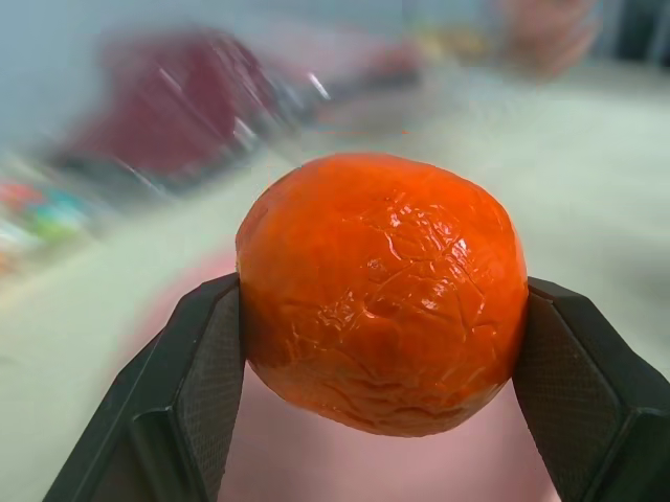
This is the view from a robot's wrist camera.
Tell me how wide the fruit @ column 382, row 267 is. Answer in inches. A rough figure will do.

Somewhere near 2 inches.

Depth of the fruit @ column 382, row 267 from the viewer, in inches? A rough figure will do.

Roughly 3 inches.

